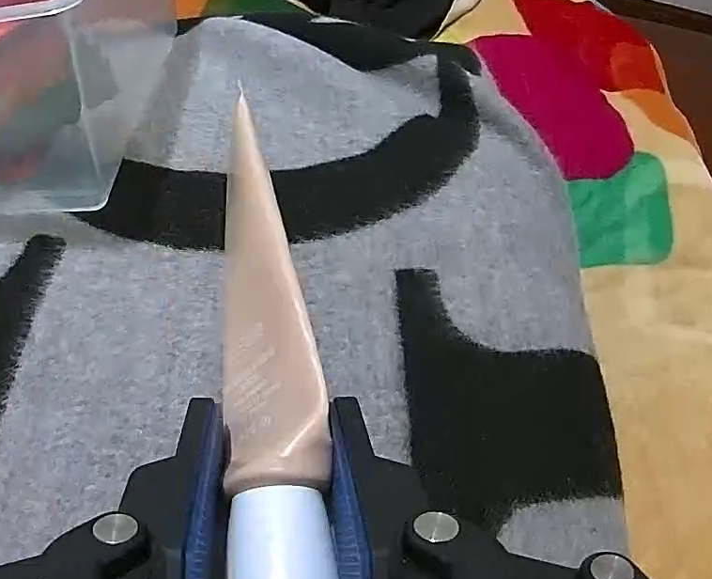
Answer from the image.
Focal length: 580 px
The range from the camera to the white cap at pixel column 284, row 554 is 9 centimetres.
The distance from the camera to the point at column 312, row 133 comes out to 21 centimetres.
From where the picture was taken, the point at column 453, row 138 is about 20 centimetres away.
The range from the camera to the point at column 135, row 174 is 19 centimetres.
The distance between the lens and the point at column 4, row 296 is 14 centimetres.
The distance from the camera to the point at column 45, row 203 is 17 centimetres.
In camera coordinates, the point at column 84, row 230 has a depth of 17 centimetres.
